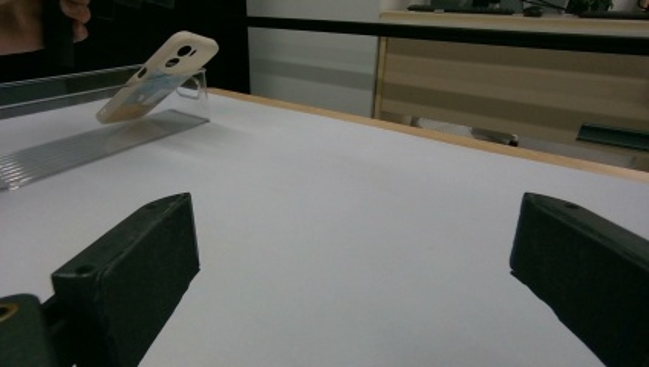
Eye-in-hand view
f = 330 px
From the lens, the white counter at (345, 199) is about 307 millimetres away.
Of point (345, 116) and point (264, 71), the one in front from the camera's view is point (345, 116).
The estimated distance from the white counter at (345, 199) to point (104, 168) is 258 millimetres.
